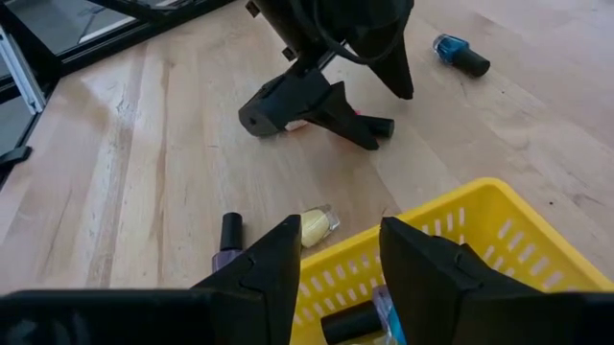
Only counting the approach direction, the blue bottle at pixel (451, 47) is forward of the fingertip plane by 8.5 inches.
For a straight-on approach to the blue bottle at pixel (451, 47), shift the end effector 4.8 inches right and 2.6 inches up.
